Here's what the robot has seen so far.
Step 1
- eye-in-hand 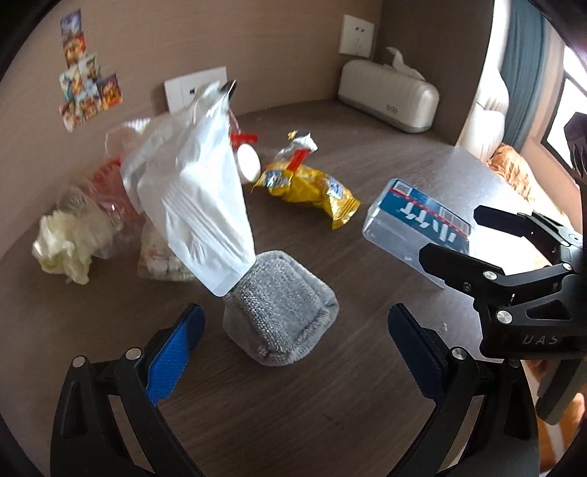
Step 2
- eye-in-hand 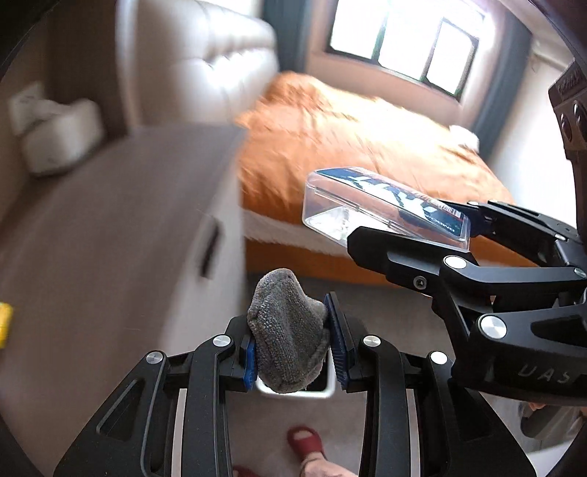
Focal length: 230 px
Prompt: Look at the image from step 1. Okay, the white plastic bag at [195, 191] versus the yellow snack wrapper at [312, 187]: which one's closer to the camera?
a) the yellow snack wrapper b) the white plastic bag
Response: b

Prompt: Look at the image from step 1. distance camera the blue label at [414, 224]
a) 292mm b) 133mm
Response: b

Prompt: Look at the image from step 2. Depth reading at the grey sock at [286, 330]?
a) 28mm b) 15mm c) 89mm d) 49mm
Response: c

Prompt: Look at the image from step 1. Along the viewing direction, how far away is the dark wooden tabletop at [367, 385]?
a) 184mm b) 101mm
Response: b

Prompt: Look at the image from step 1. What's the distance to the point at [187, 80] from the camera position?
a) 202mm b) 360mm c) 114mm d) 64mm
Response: a

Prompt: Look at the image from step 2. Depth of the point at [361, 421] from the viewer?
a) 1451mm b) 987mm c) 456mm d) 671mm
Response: d

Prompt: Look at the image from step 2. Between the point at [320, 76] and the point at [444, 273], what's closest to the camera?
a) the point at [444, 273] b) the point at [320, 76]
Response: a

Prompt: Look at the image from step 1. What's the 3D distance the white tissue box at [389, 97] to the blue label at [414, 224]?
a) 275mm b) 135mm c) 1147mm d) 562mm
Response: a

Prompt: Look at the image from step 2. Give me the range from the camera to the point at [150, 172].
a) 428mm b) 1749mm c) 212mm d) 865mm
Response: c

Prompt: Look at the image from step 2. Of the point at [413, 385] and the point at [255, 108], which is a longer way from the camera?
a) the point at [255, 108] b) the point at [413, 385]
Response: a

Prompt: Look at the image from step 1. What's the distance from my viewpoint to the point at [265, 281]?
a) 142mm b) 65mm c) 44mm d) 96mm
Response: d

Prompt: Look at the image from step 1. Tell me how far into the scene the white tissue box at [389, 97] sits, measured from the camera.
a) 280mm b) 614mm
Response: a

